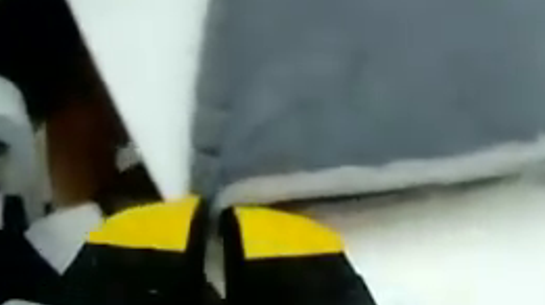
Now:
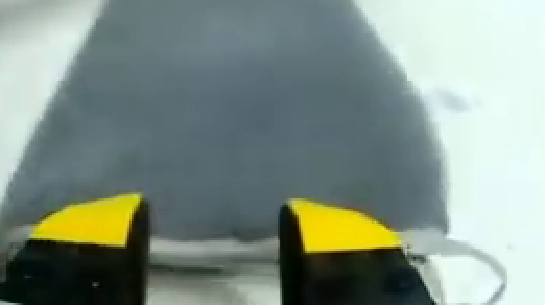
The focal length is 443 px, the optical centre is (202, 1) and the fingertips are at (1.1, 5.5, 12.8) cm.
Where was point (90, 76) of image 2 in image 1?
out of view
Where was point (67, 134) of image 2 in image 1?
[245, 38]
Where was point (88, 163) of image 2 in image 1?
[278, 73]
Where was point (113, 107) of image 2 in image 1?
[292, 4]
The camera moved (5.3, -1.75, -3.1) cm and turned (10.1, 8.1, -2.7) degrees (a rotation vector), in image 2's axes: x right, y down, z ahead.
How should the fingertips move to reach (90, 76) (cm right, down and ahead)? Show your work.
Same point in image 1: out of view, so can't triangulate
Depth ~ 24.2 cm
Right of the camera ~ -6.3 cm
Down from the camera ~ 4.2 cm
Offset = (right, down, depth) - fingertips = (-6.3, 4.2, 24.2) - (1.1, 5.5, 12.8) = (-7.4, -1.3, 11.4) cm
Would closing now pinch that exact spot? no
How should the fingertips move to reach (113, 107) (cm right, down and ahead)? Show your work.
Same point in image 1: (292, 4)
Lens distortion: small
Corrected for the turn = (292, 4) rotated by (-10.1, -8.1, 2.7) degrees = (227, 85)
Parallax in x = 227 - 113 = 114 px
Pixels from centre = 227 - 202 = 25 px
Depth = (focal length * move right - pixels from centre * move ahead) / parallax = (443 * 5.3 - 25 * (-3.1)) / 114 = (2347.9 - (-77.5)) / 114 = 2425.4 / 114 = 21.3 cm
Right of the camera ~ -4.4 cm
Down from the camera ~ 5.3 cm
Offset = (right, down, depth) - fingertips = (-4.4, 5.3, 21.3) - (1.1, 5.5, 12.8) = (-5.5, -0.2, 8.5) cm
Would closing now pinch that exact spot? no
